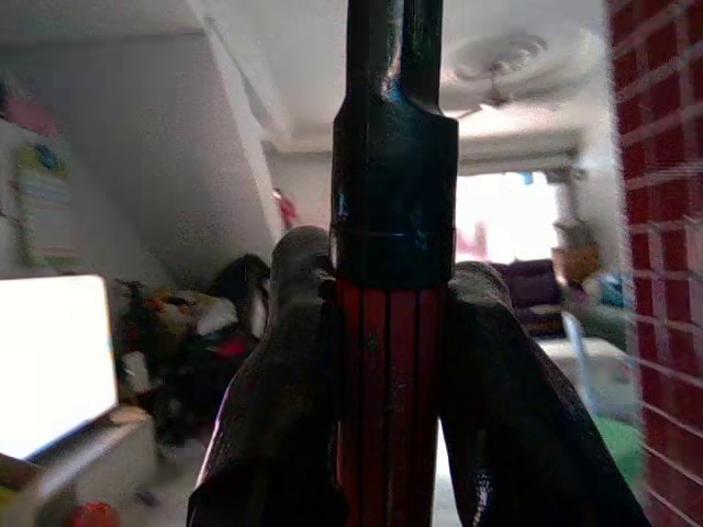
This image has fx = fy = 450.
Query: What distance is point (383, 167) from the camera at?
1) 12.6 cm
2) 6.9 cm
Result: 2) 6.9 cm
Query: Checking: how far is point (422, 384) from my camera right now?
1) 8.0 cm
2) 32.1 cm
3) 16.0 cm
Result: 1) 8.0 cm
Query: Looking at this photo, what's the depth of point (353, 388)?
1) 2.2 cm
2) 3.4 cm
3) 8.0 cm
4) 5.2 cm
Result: 3) 8.0 cm
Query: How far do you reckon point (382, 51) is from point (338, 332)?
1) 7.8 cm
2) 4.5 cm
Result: 2) 4.5 cm
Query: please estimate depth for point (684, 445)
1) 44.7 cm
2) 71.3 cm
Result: 1) 44.7 cm
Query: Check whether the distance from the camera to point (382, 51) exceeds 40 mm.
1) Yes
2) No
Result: 1) Yes
